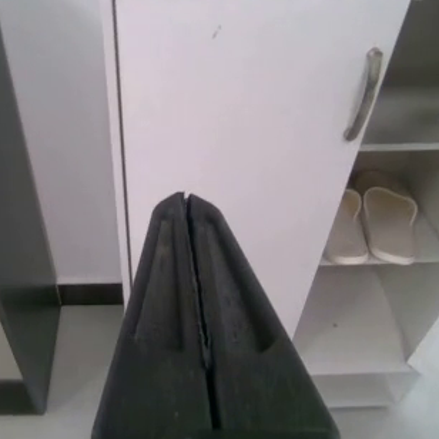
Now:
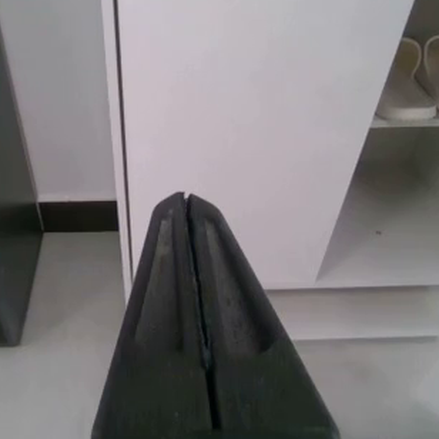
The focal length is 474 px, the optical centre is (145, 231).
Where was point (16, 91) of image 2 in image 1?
[42, 208]
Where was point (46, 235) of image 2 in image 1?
[63, 310]
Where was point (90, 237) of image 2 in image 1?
[101, 312]
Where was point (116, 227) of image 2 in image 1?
[122, 302]
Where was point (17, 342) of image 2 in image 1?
[43, 411]
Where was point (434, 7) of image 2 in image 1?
[377, 150]
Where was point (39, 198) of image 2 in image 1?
[57, 281]
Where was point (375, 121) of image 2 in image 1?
[322, 266]
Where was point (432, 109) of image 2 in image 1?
[365, 256]
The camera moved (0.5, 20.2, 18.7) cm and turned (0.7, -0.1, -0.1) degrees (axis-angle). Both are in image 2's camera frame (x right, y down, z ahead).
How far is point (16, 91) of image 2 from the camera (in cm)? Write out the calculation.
In image 1: (42, 208)
Lens distortion: small
With the camera's turn undone = (42, 208) rotated by (-0.7, 0.1, 0.1) degrees = (43, 214)
Disparity in y = 214 - 91 = 123 px
Pixels from centre = 214 - 231 = -17 px
Depth = (focal length · move down - pixels from centre · move ahead) / disparity = (474 · 20.2 - (-17) · 18.7) / 123 = (9574.8 - (-317.9)) / 123 = 9892.7 / 123 = 80.4 cm
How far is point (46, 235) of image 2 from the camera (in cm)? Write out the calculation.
In image 1: (63, 310)
Lens distortion: small
With the camera's turn undone = (63, 310) rotated by (-0.7, 0.1, 0.1) degrees = (64, 316)
Disparity in y = 316 - 235 = 81 px
Pixels from centre = 316 - 231 = 85 px
Depth = (focal length · move down - pixels from centre · move ahead) / disparity = (474 · 20.2 - 85 · 18.7) / 81 = (9574.8 - 1589.5) / 81 = 7985.3 / 81 = 98.6 cm
